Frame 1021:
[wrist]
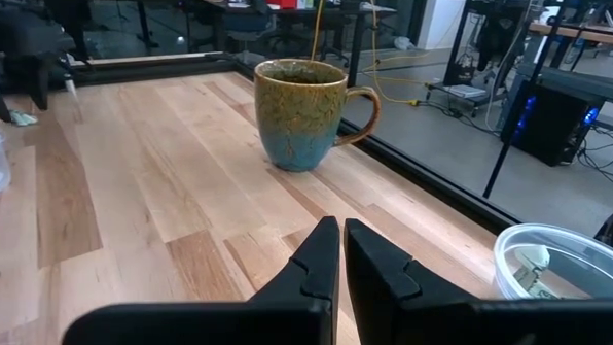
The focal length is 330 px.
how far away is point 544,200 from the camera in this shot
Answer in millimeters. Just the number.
1919

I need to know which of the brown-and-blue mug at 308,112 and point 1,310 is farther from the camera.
brown-and-blue mug at 308,112

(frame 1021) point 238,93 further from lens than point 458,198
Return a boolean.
True

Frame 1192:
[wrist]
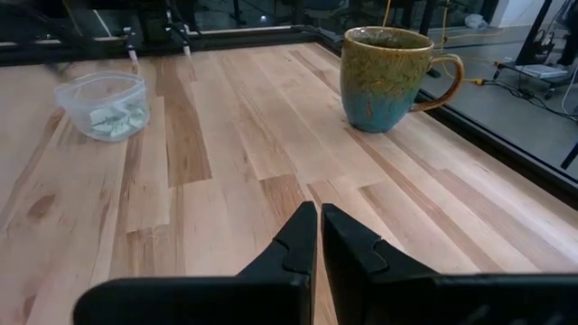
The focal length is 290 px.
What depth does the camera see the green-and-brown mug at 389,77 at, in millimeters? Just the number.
321

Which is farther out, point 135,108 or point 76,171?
point 135,108

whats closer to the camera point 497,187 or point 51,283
point 51,283

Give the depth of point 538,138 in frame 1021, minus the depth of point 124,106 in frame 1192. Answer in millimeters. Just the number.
2019

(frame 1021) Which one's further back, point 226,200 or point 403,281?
point 226,200

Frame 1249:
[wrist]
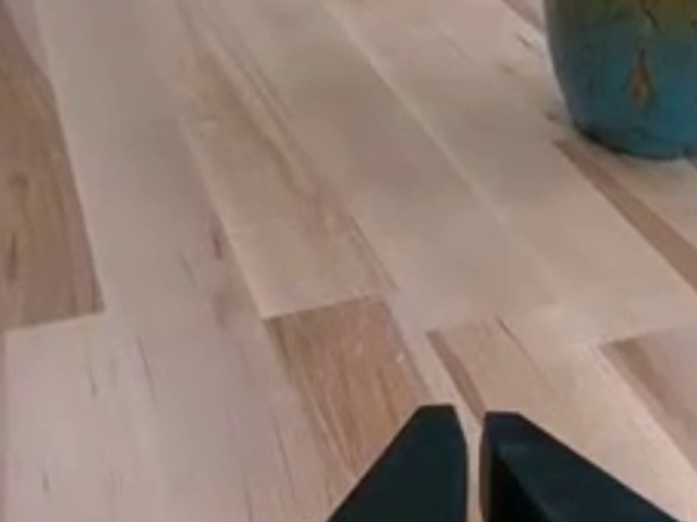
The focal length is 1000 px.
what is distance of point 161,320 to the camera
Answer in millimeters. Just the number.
302

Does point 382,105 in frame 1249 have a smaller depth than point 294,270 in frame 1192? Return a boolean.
False

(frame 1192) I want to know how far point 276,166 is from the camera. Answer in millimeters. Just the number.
324

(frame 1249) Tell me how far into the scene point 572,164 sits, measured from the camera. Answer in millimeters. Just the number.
376

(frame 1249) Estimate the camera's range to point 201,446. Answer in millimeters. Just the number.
262

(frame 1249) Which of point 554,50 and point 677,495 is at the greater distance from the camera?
point 554,50

